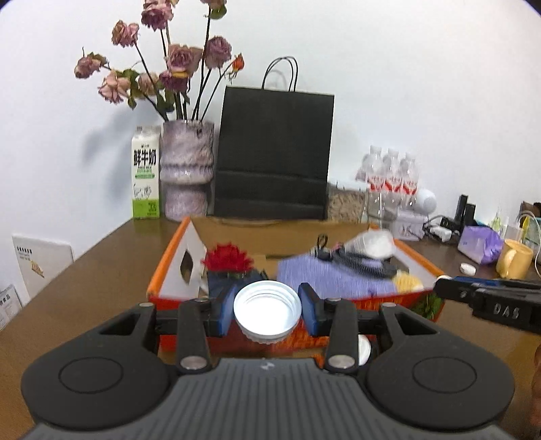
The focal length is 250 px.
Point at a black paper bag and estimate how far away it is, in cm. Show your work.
Pixel: (276, 156)
Endpoints: (217, 151), (329, 159)
Span in pixels = √((329 - 217)² + (159 - 151)²) = 112 px
Real span ≈ 25.5 cm
Distance = focal length · real span / span in pixels = 250 · 25.5 / 112 = 56.9 cm
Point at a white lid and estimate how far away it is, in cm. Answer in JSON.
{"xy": [267, 310], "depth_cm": 13.0}
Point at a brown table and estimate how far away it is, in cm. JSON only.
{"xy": [101, 271], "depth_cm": 33.5}
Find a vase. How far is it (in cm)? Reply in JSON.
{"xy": [187, 169], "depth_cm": 54.0}
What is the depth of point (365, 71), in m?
0.586
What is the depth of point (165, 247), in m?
0.448
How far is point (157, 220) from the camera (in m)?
0.588
